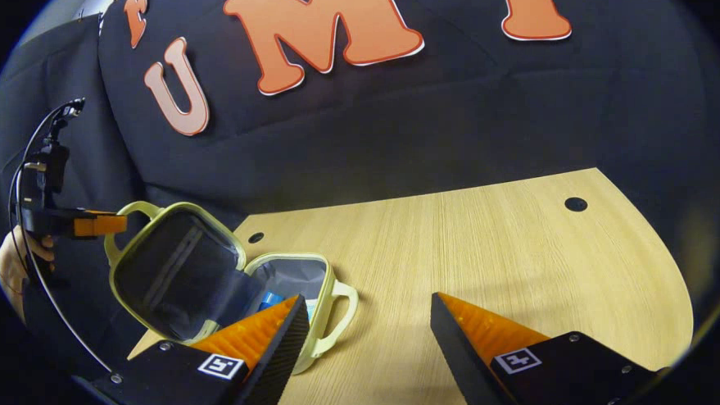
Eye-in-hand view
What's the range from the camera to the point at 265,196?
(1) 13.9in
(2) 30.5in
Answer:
2
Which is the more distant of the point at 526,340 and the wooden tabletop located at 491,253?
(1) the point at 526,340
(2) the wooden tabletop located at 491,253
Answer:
2
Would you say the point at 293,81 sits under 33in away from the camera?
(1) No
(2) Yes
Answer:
2
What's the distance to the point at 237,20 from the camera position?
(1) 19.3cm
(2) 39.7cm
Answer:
2
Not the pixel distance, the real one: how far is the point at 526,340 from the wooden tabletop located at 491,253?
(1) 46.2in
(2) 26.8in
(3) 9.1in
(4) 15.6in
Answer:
4
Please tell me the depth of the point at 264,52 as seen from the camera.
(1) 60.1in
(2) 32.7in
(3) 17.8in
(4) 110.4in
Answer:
3
